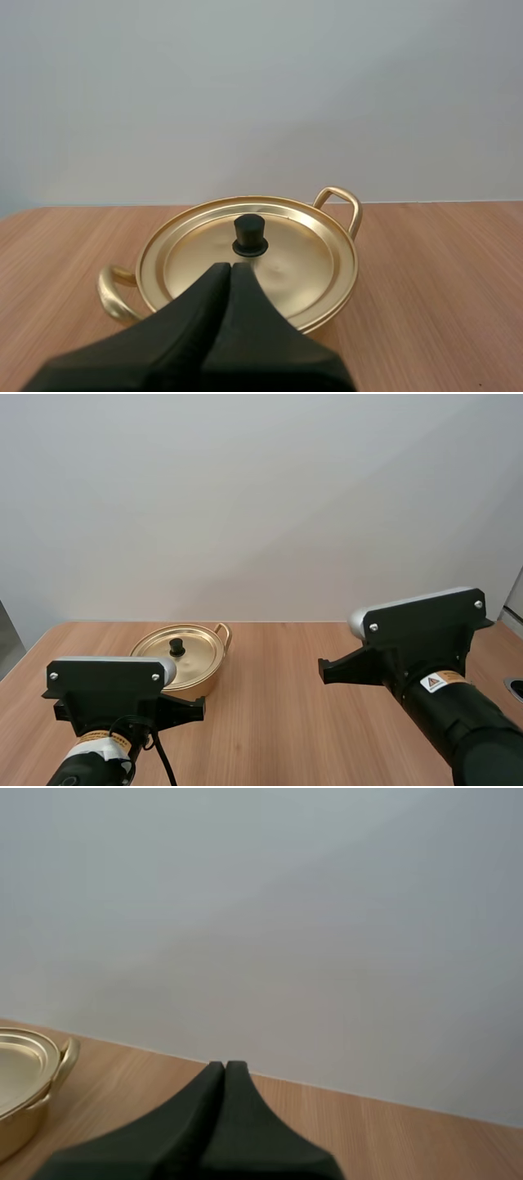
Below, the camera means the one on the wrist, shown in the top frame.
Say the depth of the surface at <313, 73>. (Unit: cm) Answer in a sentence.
I'd estimate 36.2 cm.
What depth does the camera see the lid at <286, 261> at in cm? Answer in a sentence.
The camera is 23.5 cm from the lid at <286, 261>.
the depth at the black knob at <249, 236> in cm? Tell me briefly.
Roughly 23.1 cm.
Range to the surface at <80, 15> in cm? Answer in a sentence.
I'd estimate 32.9 cm.
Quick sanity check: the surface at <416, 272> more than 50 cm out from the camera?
no
